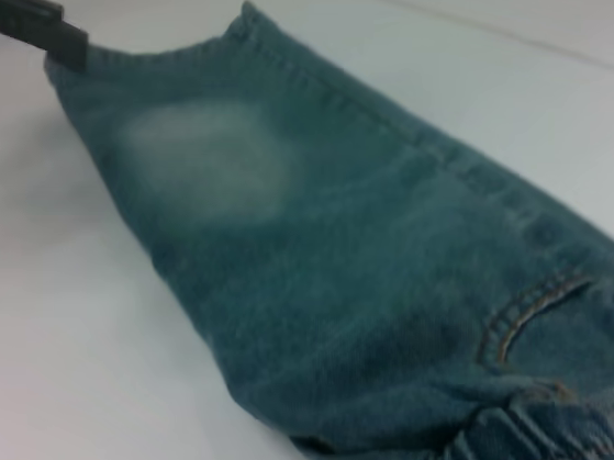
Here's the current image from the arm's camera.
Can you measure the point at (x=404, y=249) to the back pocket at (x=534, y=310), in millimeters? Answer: Around 64 mm, point to point.
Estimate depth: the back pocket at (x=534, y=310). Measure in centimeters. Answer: It's about 25.6 cm away.
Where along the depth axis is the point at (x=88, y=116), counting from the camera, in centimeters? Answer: Roughly 44.7 cm.
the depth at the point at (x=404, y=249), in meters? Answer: The depth is 0.297 m.
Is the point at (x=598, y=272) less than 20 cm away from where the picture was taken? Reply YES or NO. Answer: NO.
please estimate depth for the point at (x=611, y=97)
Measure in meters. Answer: It's roughly 0.395 m from the lens.
